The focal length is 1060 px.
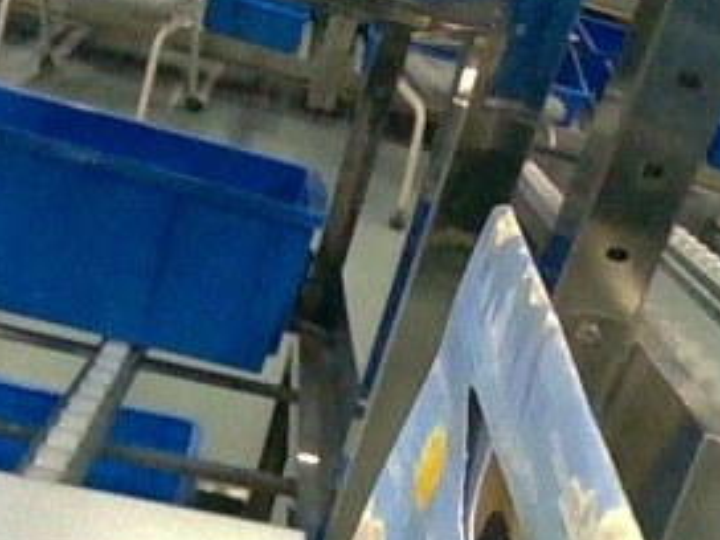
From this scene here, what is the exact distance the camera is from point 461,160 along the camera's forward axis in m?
0.53

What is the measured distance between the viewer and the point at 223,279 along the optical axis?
1.01 m

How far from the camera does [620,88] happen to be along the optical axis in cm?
54.2

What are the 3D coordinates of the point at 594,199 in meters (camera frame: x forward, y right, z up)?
(0.557, 0.125, 0.037)

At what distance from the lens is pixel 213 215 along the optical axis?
1.00 meters

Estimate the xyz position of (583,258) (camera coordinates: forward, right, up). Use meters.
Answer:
(0.571, 0.122, 0.006)

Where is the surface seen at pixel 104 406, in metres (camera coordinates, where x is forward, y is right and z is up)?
(0.900, -0.212, -0.115)

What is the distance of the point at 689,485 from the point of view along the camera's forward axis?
0.49 meters

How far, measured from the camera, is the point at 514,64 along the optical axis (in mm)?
512

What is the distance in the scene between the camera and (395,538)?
14.2cm

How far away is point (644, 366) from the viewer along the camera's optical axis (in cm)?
55.8

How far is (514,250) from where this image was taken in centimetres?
13.4
